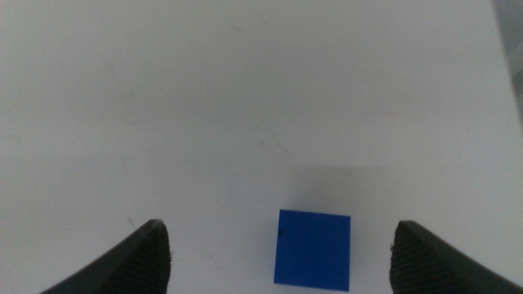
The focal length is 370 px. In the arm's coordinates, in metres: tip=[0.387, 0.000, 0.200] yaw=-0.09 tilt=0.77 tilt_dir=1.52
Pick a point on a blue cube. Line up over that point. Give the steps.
Blue cube: at (313, 247)
Where the gripper would land: (277, 281)
Error right in the image: about 0.024 m
Error up in the image: about 0.021 m
Image right, in the arm's axes = (cos(yaw), sin(yaw)) = (cos(-0.09), sin(-0.09)) = (0.996, -0.090)
Image up, in the arm's axes = (-sin(yaw), cos(yaw)) = (0.090, 0.996)
Move = error right * image right + error up * image up = 0.024 * (0.996, -0.090) + 0.021 * (0.090, 0.996) = (0.026, 0.019) m
Goal = tip + move = (0.387, 0.000) + (0.026, 0.019) = (0.413, 0.019) m
Distance to move = sqrt(0.026^2 + 0.019^2) = 0.032 m
Already lined up (within 0.02 m)? 0.032 >= 0.02, so no
